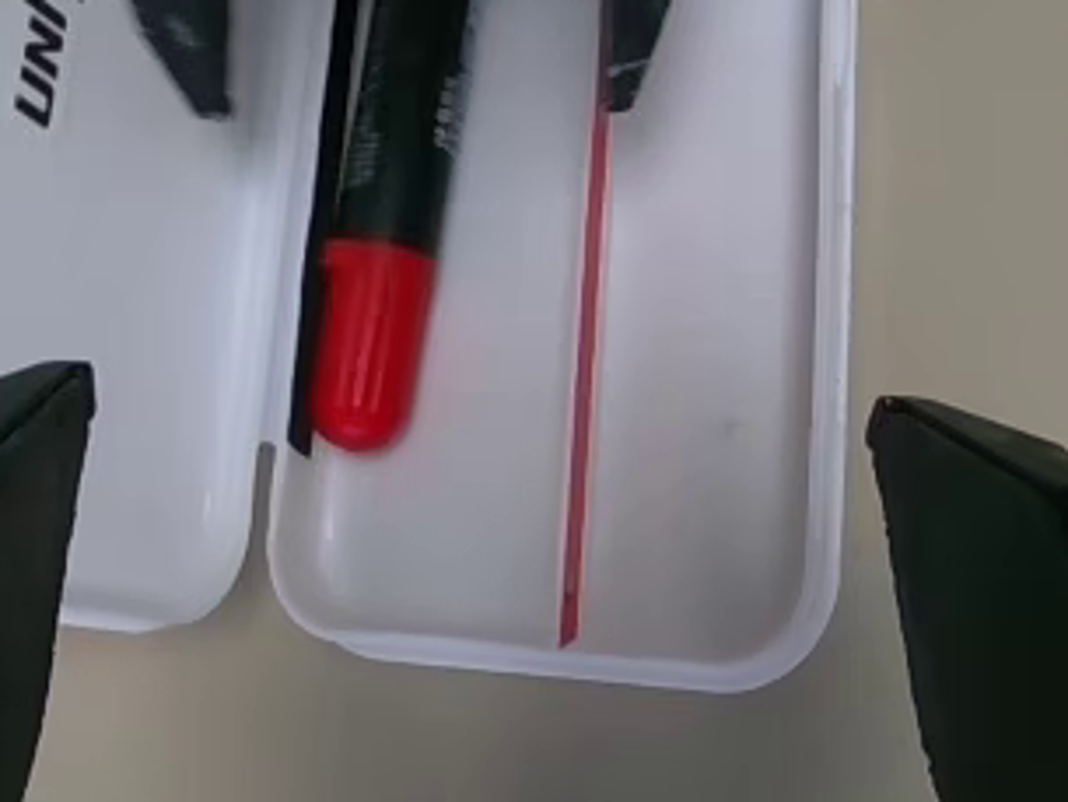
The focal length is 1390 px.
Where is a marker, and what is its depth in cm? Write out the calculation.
Location: (397, 162)
Endpoints: (359, 94), (463, 113)
Size in the image = √((463 - 359)² + (113 - 94)²) = 106 px
Actual size ≈ 1.8 cm
Distance from the camera = focal length × actual size / size in the image = 1390 × 1.8 / 106 = 23.6 cm
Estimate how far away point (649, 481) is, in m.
0.213
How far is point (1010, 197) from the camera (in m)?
0.205
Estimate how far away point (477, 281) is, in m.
0.230
